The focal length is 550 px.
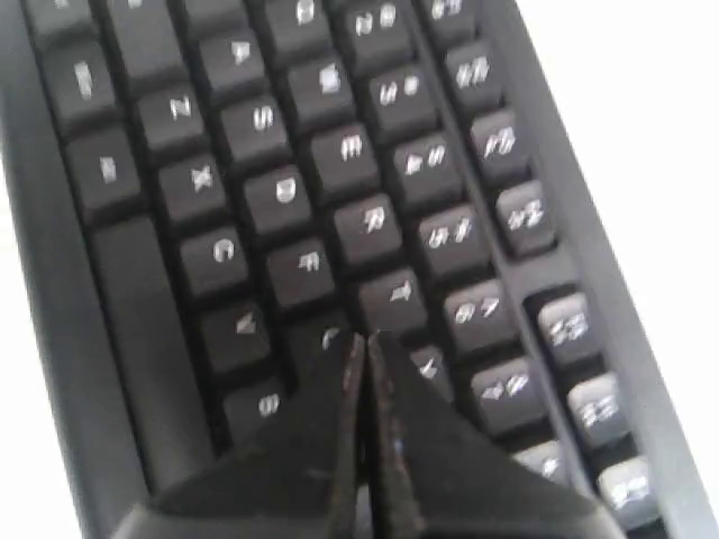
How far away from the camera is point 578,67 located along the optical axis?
166mm

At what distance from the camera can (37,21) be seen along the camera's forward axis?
146 mm

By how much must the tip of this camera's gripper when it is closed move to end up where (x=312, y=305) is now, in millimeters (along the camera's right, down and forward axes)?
(-13, -19, 16)

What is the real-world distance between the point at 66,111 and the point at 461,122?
0.101m

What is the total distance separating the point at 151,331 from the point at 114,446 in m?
0.028

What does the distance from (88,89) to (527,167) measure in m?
0.114

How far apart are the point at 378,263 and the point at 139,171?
6.4cm

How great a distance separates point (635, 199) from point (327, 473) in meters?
0.135

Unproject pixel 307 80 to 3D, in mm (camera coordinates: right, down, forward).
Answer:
(-13, -43, 142)

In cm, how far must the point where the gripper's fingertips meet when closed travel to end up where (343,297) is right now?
2.8

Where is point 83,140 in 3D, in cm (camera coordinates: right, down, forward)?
(-6.9, -2.7, 14.1)

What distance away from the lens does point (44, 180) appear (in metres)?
0.143

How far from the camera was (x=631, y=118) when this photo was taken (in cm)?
16.5

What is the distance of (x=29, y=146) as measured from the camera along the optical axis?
0.144 m

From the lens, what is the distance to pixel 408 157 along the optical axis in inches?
5.49

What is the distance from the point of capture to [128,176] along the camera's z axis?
14.0cm

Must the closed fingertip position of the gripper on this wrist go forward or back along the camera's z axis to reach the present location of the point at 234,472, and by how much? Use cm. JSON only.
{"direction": "back", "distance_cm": 5.7}

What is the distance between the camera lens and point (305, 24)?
14.4cm

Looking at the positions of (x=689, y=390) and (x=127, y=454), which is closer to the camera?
(x=127, y=454)

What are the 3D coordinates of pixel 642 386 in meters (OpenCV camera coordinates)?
(0.069, 0.034, 0.135)

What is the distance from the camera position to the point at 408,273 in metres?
0.136

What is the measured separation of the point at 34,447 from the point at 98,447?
0.083 feet

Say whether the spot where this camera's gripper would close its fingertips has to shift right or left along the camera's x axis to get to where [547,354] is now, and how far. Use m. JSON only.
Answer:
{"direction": "right", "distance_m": 0.044}
